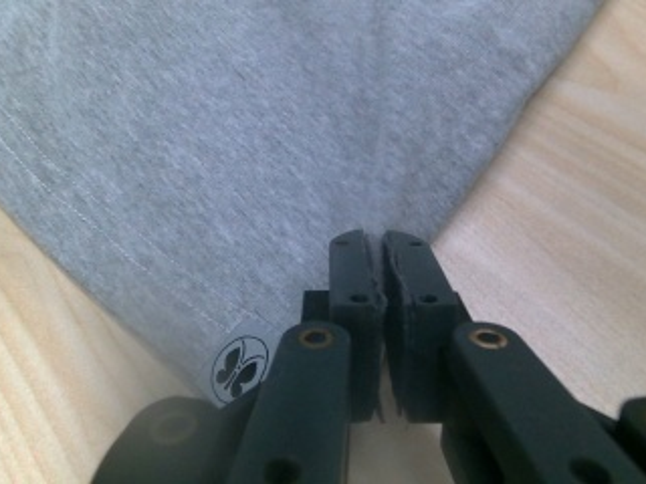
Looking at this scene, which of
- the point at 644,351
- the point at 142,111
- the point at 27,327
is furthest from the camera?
the point at 142,111

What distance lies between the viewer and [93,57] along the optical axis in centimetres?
16.8

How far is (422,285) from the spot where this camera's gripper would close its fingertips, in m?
0.033

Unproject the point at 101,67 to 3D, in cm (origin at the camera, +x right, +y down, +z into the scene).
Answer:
(-8.3, -6.6, 16.7)

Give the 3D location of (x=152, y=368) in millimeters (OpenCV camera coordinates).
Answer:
(-42, 31, 110)

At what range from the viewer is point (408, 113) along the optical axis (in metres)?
0.125

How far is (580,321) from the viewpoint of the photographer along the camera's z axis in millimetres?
106

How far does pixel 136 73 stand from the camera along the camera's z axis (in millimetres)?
163

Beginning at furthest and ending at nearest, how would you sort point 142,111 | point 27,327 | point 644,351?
point 142,111 > point 27,327 > point 644,351

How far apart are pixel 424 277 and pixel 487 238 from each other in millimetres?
44

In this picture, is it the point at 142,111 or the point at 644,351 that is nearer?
the point at 644,351

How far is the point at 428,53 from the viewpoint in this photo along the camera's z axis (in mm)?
136

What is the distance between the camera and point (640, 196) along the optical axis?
116 mm

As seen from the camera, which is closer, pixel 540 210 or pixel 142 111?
pixel 540 210

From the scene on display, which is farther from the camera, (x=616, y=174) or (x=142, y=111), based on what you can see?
(x=142, y=111)

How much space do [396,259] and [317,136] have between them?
0.179 feet

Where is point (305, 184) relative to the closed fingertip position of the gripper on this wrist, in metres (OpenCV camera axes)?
(-0.017, -0.022, 0.008)

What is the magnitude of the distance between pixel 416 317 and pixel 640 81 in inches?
4.51

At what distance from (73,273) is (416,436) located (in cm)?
9.3

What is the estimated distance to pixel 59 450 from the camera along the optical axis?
110 millimetres

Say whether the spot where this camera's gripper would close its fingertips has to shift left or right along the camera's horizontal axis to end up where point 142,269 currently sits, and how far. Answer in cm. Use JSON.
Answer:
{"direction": "left", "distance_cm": 5.6}

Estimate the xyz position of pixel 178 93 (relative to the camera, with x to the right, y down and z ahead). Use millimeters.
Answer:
(-50, -52, 153)

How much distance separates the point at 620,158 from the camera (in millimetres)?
121

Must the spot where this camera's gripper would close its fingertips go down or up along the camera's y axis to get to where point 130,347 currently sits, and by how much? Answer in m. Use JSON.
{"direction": "down", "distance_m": 0.021}

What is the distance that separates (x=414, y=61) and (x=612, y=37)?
0.065 metres

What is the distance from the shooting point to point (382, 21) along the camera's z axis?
13.6 centimetres
